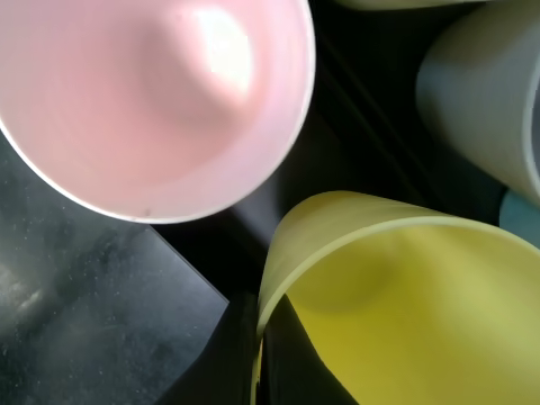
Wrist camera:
further back: the pink cup at (145,91) or the spot at pixel (172,290) = The spot at pixel (172,290)
the spot at pixel (245,380) depth from viewpoint = 6 cm
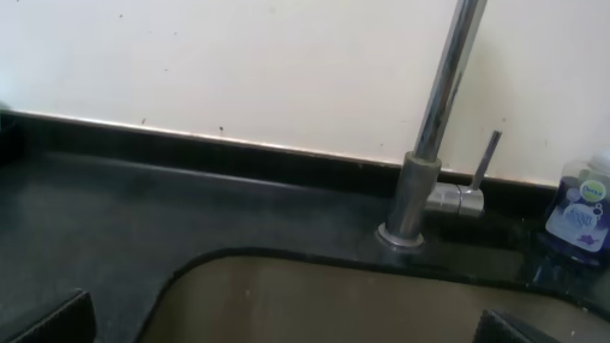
further back: the blue soap bottle at (591,209) or the spot at pixel (455,56) = The blue soap bottle at (591,209)
the faucet at (443,120) depth from viewpoint = 33 cm
